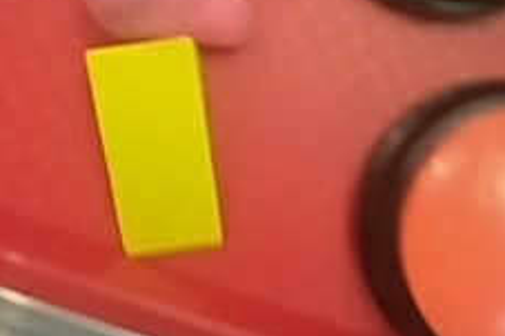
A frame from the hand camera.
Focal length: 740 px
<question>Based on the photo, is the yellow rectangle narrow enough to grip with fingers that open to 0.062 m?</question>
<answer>yes</answer>
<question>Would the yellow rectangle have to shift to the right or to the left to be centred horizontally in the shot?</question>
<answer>right</answer>
